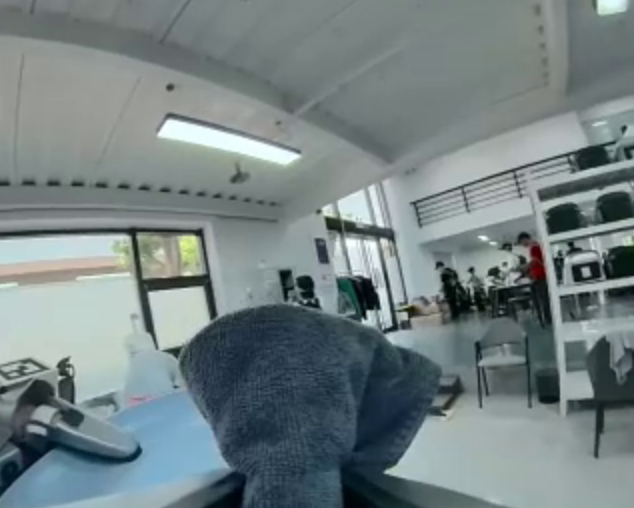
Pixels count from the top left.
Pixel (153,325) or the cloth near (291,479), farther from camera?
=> pixel (153,325)
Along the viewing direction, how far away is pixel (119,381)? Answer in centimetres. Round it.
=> ~257 centimetres
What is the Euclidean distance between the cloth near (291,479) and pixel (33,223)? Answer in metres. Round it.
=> ~3.55 metres
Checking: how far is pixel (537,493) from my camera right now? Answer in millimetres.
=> ~1118 millimetres
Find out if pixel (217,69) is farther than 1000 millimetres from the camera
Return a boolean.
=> true
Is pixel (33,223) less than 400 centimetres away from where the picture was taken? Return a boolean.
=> true
